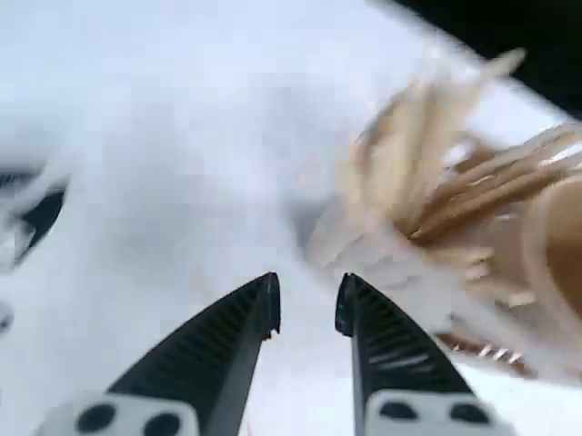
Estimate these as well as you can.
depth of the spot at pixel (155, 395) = 8.2 cm
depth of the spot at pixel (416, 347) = 9.8 cm
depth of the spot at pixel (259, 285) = 12.9 cm
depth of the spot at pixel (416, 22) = 41.9 cm
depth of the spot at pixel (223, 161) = 33.6 cm
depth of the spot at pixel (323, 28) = 40.1 cm
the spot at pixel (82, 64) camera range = 35.0 cm
